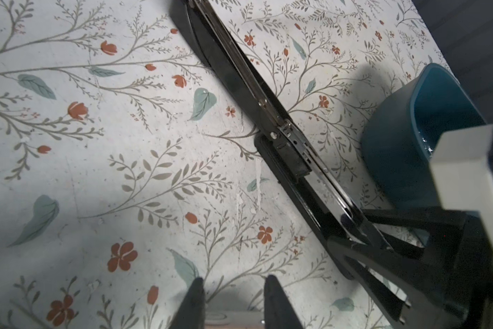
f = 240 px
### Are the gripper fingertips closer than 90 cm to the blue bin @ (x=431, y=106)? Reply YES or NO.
YES

